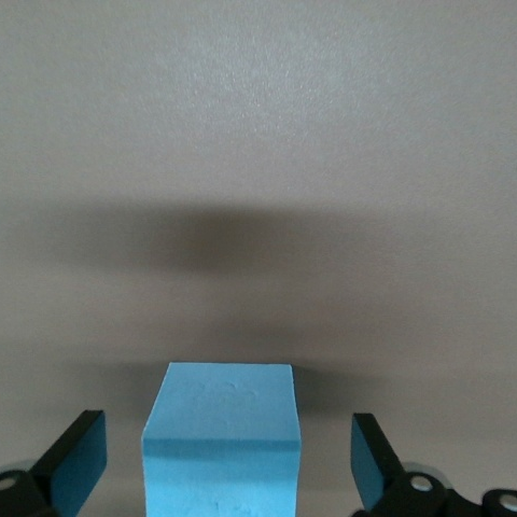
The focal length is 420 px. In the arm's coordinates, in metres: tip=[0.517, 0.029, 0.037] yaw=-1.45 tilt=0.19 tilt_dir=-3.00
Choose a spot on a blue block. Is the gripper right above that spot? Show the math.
Blue block: pixel (221, 442)
Where the gripper would land: (230, 420)
Offset right in the image ≈ -0.002 m
Offset up in the image ≈ 0.004 m
Image right, in the arm's axes = (cos(yaw), sin(yaw)) = (cos(-1.45), sin(-1.45)) = (0.121, -0.993)
Image up, in the arm's axes = (-sin(yaw), cos(yaw)) = (0.993, 0.121)
Move = offset right · image right + offset up · image up = -0.002 · (0.121, -0.993) + 0.004 · (0.993, 0.121) = (0.004, 0.002) m
New position = tip + move = (0.517, 0.029) + (0.004, 0.002) = (0.521, 0.031) m
Length of the move = √(0.004² + 0.002²) = 0.004 m
Lined up (within 0.02 m)? 0.004 < 0.02, so yes
